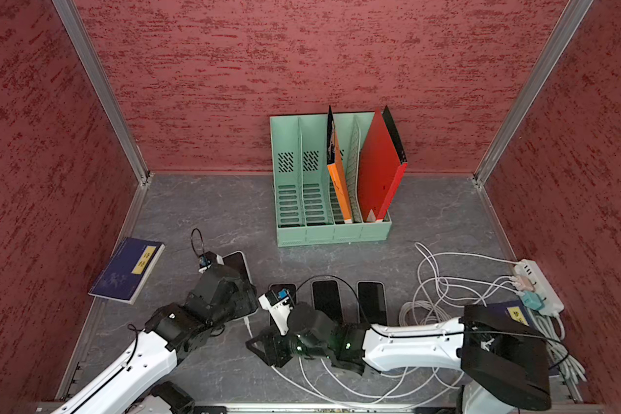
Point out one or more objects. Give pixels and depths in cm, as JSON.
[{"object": "grey patterned folder", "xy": [355, 136], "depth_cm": 104.9}, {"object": "orange folder", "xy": [334, 162], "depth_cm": 82.9}, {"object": "green file organizer", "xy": [308, 212], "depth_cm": 112.8}, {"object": "red folder", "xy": [380, 182], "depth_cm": 91.4}]
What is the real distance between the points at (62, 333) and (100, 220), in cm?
31.7
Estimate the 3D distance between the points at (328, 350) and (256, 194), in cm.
65.6
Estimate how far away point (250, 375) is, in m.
0.824
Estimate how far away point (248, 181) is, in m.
1.218
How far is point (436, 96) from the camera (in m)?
1.035
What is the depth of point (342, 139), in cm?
106.9
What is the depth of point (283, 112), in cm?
107.7
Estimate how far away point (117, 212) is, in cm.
111.5
